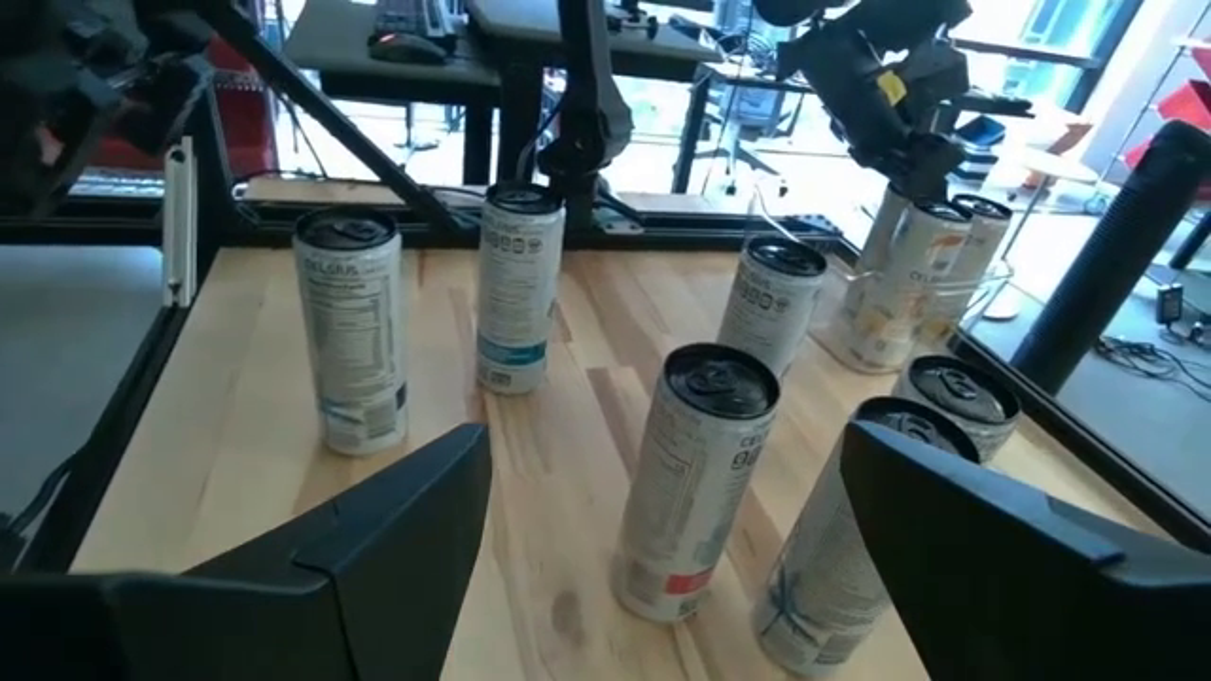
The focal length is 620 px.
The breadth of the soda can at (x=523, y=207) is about 5.4 centimetres.
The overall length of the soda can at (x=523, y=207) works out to 15.7 centimetres.
